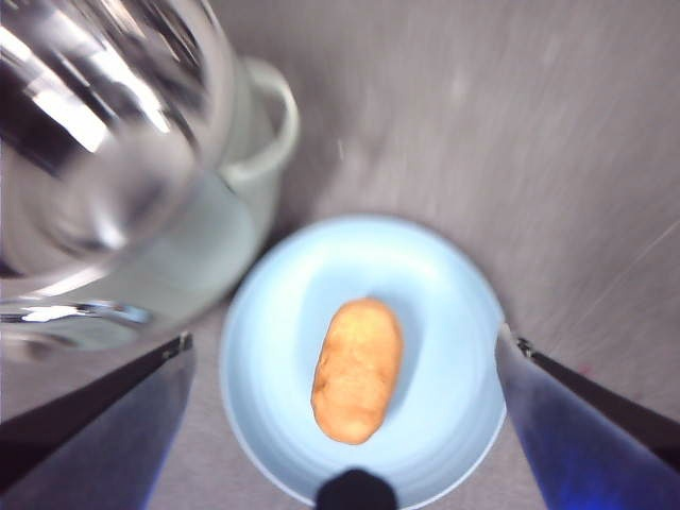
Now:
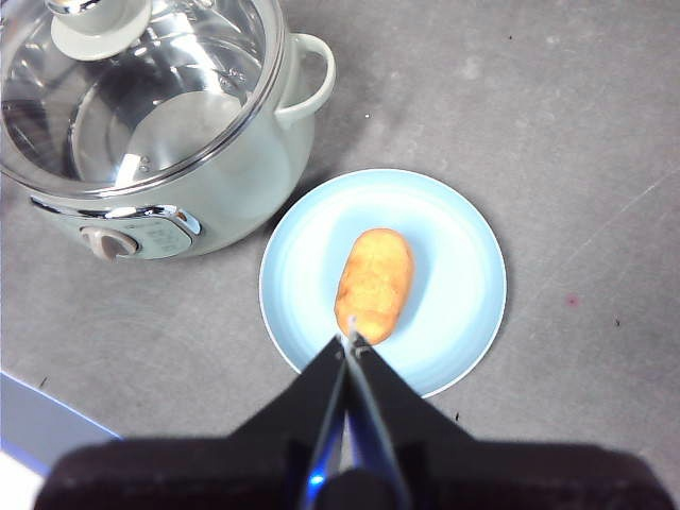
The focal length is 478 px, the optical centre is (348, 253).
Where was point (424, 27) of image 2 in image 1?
[403, 38]
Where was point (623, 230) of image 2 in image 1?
[640, 282]
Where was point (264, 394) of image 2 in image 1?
[233, 498]
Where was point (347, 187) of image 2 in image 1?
[321, 242]
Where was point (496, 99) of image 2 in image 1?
[490, 125]
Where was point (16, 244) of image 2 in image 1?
out of view
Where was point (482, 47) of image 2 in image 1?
[471, 62]
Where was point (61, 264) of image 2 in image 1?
out of view
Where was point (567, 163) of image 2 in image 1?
[574, 202]
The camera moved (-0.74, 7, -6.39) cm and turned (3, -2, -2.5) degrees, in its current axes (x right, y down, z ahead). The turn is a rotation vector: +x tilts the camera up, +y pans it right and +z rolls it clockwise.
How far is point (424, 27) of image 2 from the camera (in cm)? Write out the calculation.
In image 1: (403, 38)
Lens distortion: small
With the camera's turn undone = (403, 38) rotated by (-3, 2, 2.5) degrees = (427, 69)
Shift in y = 69 - 27 = 42 px
Pixels from centre = 69 - 253 = -184 px
Depth = (focal length * move down - pixels from centre * move ahead) / shift = (478 * 7 - (-184) * (-6.39)) / 42 = (3346 - 1175.76) / 42 = 2170.24 / 42 = 51.7 cm
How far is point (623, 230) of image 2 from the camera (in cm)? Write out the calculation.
In image 1: (640, 282)
Lens distortion: small
With the camera's turn undone = (640, 282) rotated by (-3, 2, 2.5) degrees = (663, 322)
Shift in y = 322 - 230 = 92 px
Pixels from centre = 322 - 253 = 69 px
Depth = (focal length * move down - pixels from centre * move ahead) / shift = (478 * 7 - 69 * (-6.39)) / 92 = (3346 - (-440.91)) / 92 = 3786.91 / 92 = 41.2 cm
